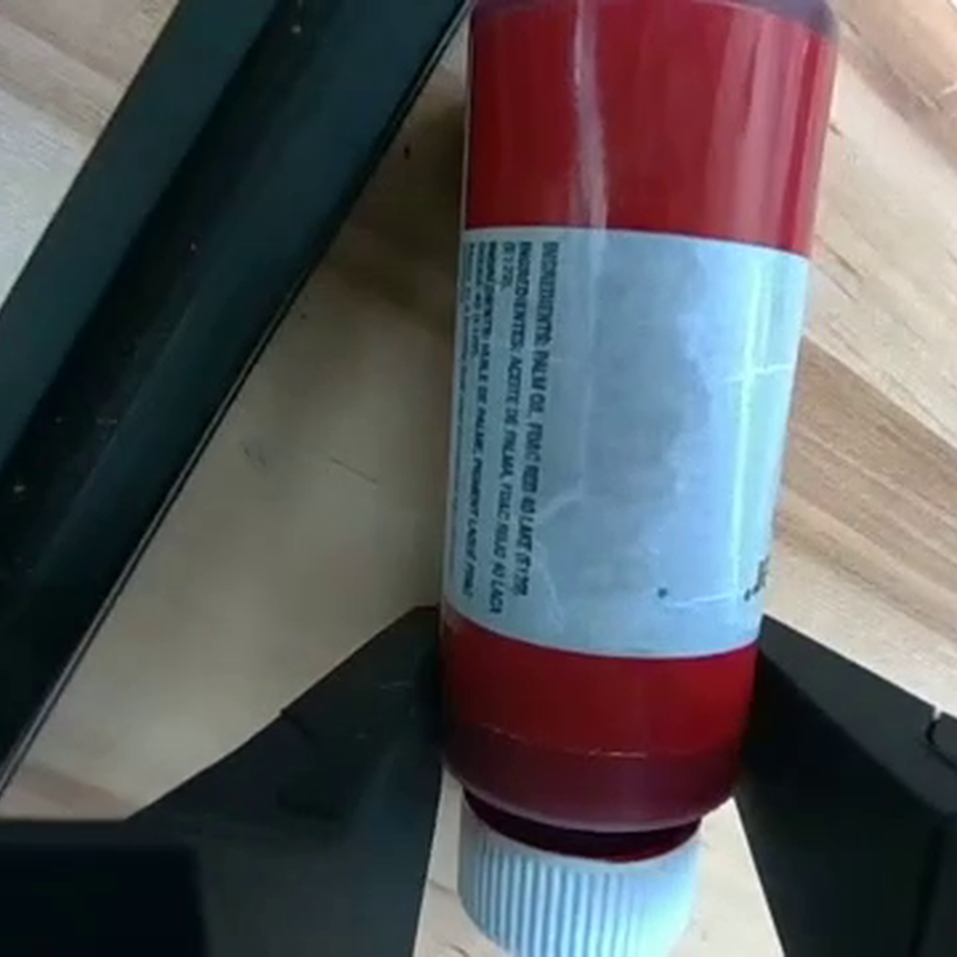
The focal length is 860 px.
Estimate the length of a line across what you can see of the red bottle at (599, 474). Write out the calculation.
Physical span ≈ 3.0 cm
Edges: (452, 467), (778, 483)
Apparent span = √((778 − 452)² + (483 − 467)²) = 326 px
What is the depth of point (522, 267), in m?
0.073
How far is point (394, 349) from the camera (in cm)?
9.9
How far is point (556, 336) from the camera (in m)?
0.072
